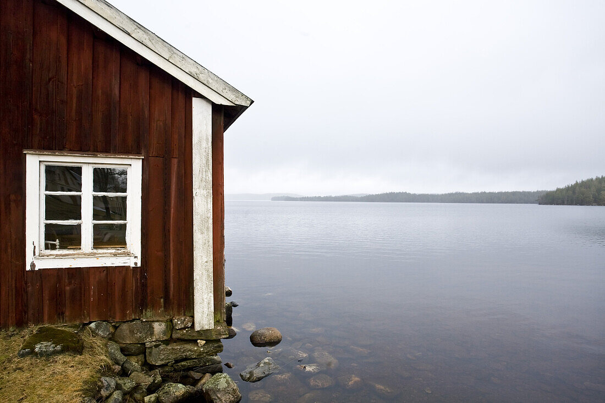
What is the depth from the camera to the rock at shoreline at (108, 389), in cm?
511.5
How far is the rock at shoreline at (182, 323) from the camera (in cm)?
617.6
